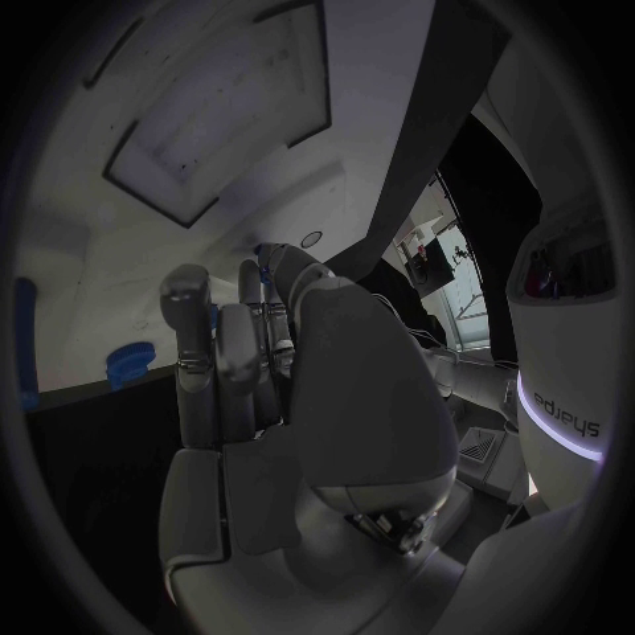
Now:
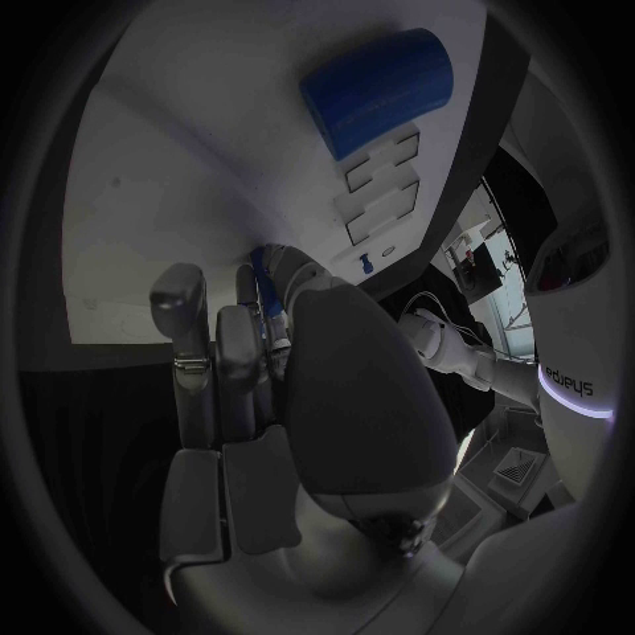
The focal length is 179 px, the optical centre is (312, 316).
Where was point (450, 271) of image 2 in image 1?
[402, 266]
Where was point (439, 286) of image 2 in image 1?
[391, 281]
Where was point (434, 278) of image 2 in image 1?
[386, 275]
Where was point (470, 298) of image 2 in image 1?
[422, 292]
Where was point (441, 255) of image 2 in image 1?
[392, 250]
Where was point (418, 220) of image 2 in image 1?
[360, 186]
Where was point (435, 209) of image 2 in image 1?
[389, 172]
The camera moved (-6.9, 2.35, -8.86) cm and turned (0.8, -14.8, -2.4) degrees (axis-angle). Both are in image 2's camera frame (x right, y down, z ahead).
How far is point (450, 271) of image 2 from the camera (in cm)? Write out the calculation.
Same point in image 1: (402, 266)
Lens distortion: too large to triangulate
Estimated depth: about 128.3 cm
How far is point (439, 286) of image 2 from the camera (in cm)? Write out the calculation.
Same point in image 1: (391, 281)
Lens distortion: too large to triangulate
Estimated depth: about 122.9 cm
